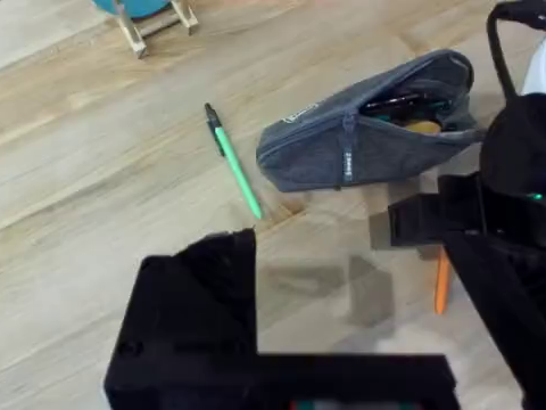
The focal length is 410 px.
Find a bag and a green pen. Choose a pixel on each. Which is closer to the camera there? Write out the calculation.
Bag: at (330, 147), depth ≈ 40.6 cm
Green pen: at (213, 120), depth ≈ 47.0 cm
Compare the depths: 40.6 < 47.0
Closer to the camera: bag
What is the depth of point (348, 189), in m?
0.464
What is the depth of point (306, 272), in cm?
44.5
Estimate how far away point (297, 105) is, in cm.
48.6
